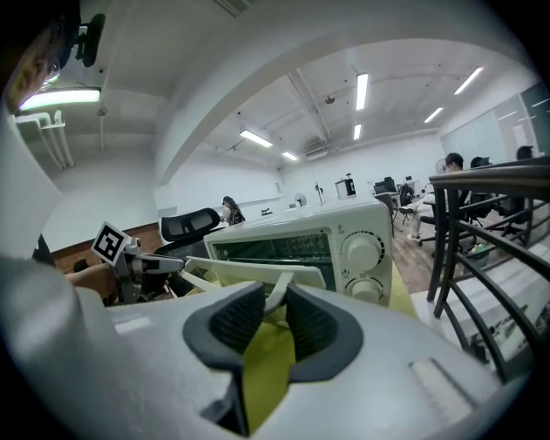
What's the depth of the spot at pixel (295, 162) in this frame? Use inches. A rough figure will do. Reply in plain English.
Measured from the camera, the spot at pixel (295, 162) is 233 in away.
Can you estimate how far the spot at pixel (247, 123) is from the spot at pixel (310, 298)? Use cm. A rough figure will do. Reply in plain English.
A string stretched from the spot at pixel (310, 298) to the spot at pixel (247, 123) would measure 388 cm.
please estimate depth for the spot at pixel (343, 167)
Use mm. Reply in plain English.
Along the camera's viewing axis, the spot at pixel (343, 167) is 5017 mm out.
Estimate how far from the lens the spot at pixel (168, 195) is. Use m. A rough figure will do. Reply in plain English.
The estimated depth of the spot at pixel (168, 195) from the camera is 2.30 m.
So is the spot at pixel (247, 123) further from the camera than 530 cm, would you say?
nope
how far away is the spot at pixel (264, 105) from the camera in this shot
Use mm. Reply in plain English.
The spot at pixel (264, 105) is at a depth of 2475 mm.
